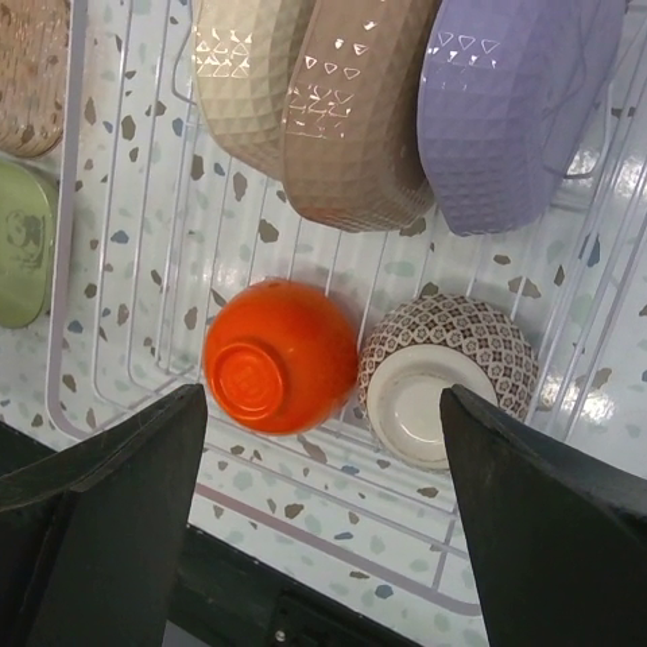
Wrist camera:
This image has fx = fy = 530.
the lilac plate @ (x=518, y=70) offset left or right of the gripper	6.8 centimetres right
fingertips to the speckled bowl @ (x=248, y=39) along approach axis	14.4 centimetres
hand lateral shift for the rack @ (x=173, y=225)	12.1 centimetres left
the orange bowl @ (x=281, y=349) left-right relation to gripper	Left
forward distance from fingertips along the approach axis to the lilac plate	10.6 centimetres
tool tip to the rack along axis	25.4 centimetres
